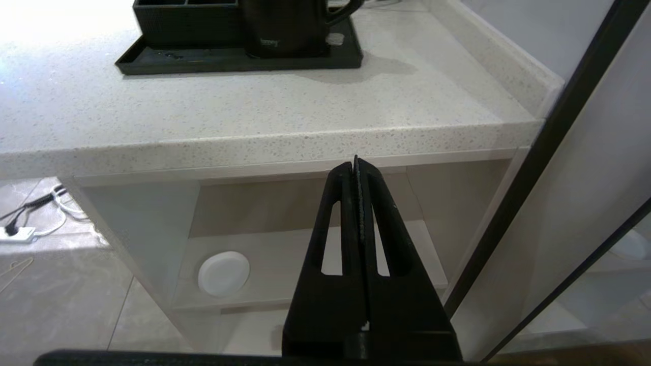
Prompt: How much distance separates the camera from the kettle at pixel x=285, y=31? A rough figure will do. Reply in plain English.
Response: Approximately 46 centimetres.

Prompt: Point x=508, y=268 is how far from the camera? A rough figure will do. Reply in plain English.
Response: Point x=508, y=268 sits about 55 centimetres away.

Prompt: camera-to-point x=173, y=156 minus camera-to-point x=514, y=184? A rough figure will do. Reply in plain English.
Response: My estimate is -12 centimetres.

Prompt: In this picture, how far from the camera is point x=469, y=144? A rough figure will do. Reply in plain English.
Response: 41 centimetres, roughly.

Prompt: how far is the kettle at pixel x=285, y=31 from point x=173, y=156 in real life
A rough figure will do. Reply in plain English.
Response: It comes to 24 centimetres.

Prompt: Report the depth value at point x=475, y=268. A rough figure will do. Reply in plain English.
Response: It's roughly 62 centimetres from the lens.

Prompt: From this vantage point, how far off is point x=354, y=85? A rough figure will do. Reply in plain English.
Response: Point x=354, y=85 sits about 44 centimetres away.

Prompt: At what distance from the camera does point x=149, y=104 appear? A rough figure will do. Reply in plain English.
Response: The depth is 39 centimetres.

